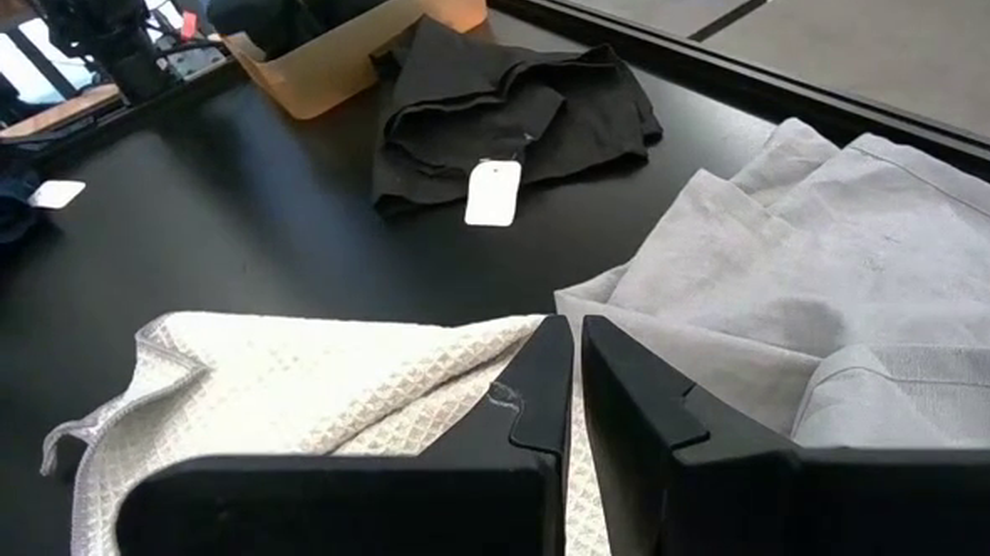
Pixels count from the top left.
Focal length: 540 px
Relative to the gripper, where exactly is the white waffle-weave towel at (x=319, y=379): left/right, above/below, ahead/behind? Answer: 13.0cm left / 11.8cm down / 16.2cm forward
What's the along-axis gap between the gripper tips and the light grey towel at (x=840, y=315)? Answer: 11.6cm
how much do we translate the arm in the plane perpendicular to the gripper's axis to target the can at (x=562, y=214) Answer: The camera can't see the can from here.
